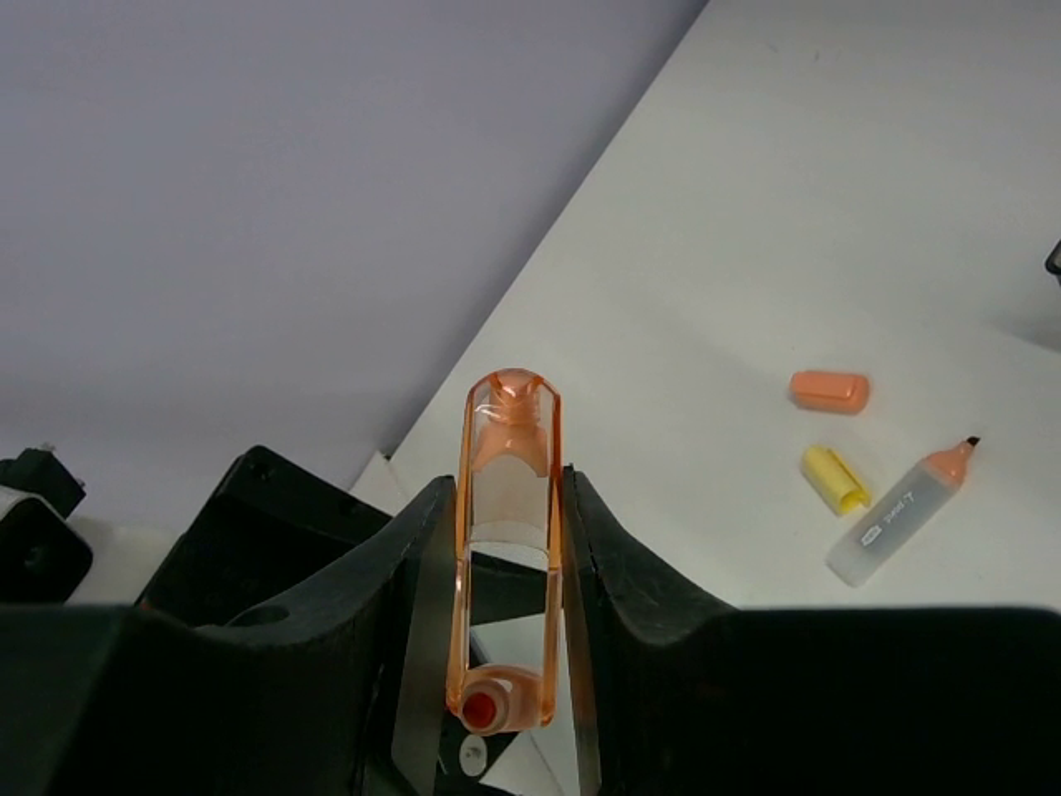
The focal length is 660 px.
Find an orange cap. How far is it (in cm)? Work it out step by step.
Location: (823, 390)
Endpoints: (789, 388), (867, 395)
Span in pixels = √((867 - 789)² + (395 - 388)²) = 78 px
Real span ≈ 4.6 cm
Distance from the camera = focal length · real span / span in pixels = 660 · 4.6 / 78 = 38.9 cm
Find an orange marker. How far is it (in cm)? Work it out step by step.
Location: (930, 485)
Endpoints: (838, 575), (976, 438)
Span in pixels = √((976 - 838)² + (575 - 438)²) = 194 px
Real span ≈ 10.4 cm
Distance from the camera = focal length · real span / span in pixels = 660 · 10.4 / 194 = 35.4 cm
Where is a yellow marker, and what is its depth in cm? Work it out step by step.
Location: (826, 471)
Endpoints: (810, 448), (854, 506)
Span in pixels = √((854 - 810)² + (506 - 448)²) = 73 px
Real span ≈ 4.1 cm
Distance from the camera = focal length · real span / span in pixels = 660 · 4.1 / 73 = 37.1 cm
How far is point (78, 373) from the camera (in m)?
0.581
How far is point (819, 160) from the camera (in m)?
0.497
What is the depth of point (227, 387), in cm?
65.2
